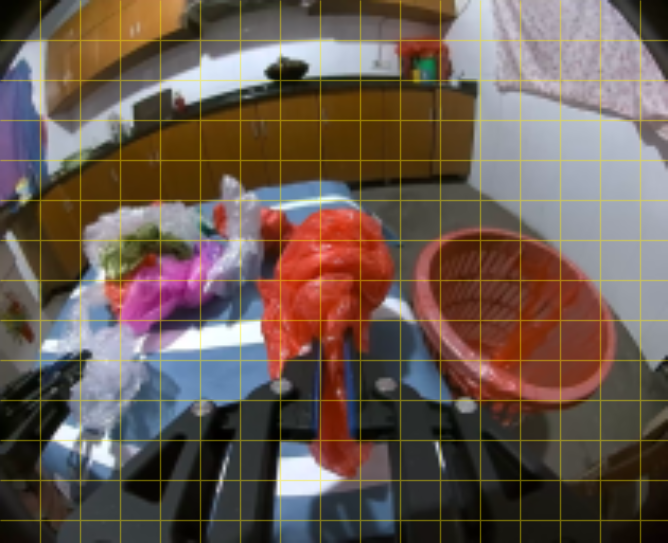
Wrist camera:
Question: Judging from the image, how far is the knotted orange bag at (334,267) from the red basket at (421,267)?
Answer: Around 18 cm.

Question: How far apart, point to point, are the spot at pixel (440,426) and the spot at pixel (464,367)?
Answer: 14 cm or so.

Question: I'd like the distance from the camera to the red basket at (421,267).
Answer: About 27 cm from the camera.

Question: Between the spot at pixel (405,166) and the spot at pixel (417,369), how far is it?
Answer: Looks like 177 cm.

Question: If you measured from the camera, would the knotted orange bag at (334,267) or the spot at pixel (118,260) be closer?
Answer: The knotted orange bag at (334,267) is in front.

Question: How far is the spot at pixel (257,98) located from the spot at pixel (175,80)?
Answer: Approximately 100 cm.

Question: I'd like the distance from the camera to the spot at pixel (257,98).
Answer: Its depth is about 124 cm.

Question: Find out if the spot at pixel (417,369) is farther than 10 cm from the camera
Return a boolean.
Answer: true

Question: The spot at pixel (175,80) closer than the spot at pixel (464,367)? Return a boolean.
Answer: false

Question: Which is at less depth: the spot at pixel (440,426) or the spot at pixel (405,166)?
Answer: Should be the spot at pixel (440,426).

